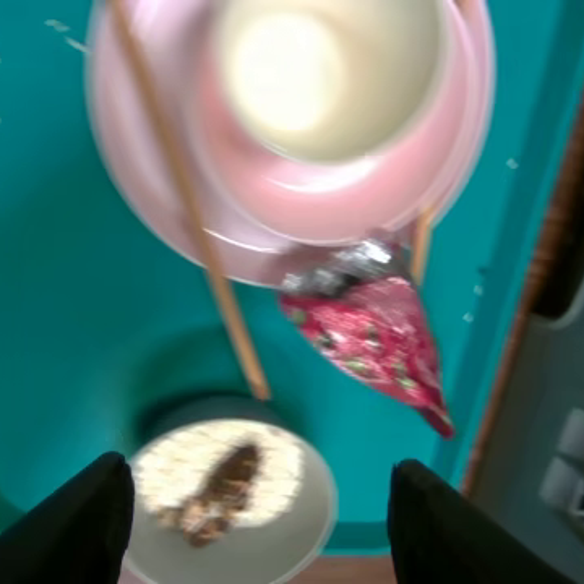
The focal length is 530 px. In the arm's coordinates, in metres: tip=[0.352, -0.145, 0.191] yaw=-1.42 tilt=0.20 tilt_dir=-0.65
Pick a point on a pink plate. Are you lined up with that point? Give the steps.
Pink plate: at (258, 252)
Going straight down, the gripper lands at: (210, 257)
Gap right in the picture ≈ 0.027 m
Gap up in the picture ≈ -0.003 m
Picture right, in the arm's axes = (cos(yaw), sin(yaw)) = (cos(-1.42), sin(-1.42)) = (0.150, -0.989)
Picture up, in the arm's axes = (-sin(yaw), cos(yaw)) = (0.989, 0.150)
Move = gap right * picture right + gap up * picture up = 0.027 * (0.150, -0.989) + (-0.003) * (0.989, 0.150) = (0.001, -0.027) m
New position = tip + move = (0.352, -0.145) + (0.001, -0.027) = (0.353, -0.172) m
Length of the move = sqrt(0.001^2 + (-0.027)^2) = 0.027 m
Lined up (within 0.02 m)? 0.027 >= 0.02, so no
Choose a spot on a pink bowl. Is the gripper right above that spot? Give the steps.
Pink bowl: at (317, 203)
Going straight down, the gripper lands at: (210, 257)
Gap right in the picture ≈ 0.046 m
Gap up in the picture ≈ 0.028 m
Picture right, in the arm's axes = (cos(yaw), sin(yaw)) = (cos(-1.42), sin(-1.42)) = (0.150, -0.989)
Picture up, in the arm's axes = (-sin(yaw), cos(yaw)) = (0.989, 0.150)
Move = gap right * picture right + gap up * picture up = 0.046 * (0.150, -0.989) + 0.028 * (0.989, 0.150) = (0.035, -0.041) m
New position = tip + move = (0.352, -0.145) + (0.035, -0.041) = (0.387, -0.186) m
Length of the move = sqrt(0.035^2 + (-0.041)^2) = 0.054 m
Lined up (within 0.02 m)? 0.054 >= 0.02, so no
